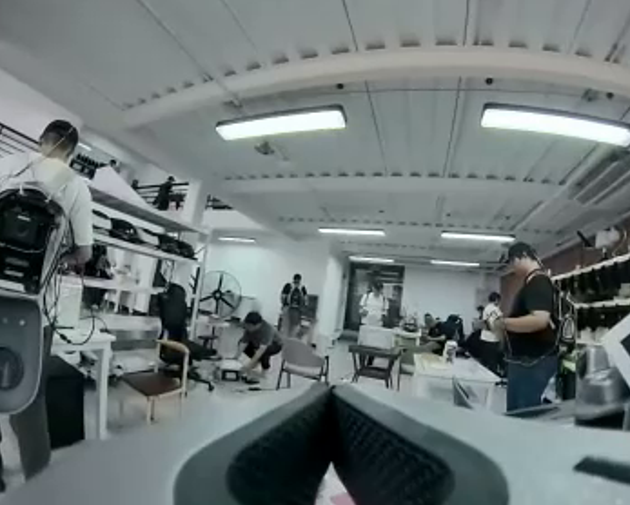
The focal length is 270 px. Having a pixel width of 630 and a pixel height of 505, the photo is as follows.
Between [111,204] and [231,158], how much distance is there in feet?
5.34

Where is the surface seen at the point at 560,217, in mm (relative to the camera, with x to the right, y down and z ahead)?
(4060, -609, 3558)

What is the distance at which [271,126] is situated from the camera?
6.935 feet

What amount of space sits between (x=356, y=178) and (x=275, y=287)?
272.7cm

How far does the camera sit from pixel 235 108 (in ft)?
8.03

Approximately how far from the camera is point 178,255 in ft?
10.20

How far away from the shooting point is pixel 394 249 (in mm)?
5043

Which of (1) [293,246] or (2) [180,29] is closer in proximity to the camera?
(2) [180,29]

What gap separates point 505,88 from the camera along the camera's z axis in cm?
164.7

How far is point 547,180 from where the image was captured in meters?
2.73

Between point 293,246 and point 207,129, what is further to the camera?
point 293,246

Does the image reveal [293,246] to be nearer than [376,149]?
No

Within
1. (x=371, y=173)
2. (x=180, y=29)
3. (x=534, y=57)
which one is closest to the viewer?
(x=534, y=57)

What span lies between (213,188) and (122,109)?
178.0cm

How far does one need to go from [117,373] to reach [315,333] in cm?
335.2

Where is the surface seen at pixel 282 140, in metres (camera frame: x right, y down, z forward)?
(-0.378, -1.269, 2.975)

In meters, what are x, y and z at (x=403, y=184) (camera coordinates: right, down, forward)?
(1.164, -0.903, 3.423)

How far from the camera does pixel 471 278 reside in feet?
16.57

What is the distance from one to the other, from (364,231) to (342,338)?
2.16 meters

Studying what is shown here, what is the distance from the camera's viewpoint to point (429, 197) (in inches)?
150.94

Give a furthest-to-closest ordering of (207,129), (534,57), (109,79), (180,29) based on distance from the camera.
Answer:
(207,129) > (109,79) > (180,29) > (534,57)

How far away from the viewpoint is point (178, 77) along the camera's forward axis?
2054 millimetres

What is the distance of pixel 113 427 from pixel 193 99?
8.958 ft
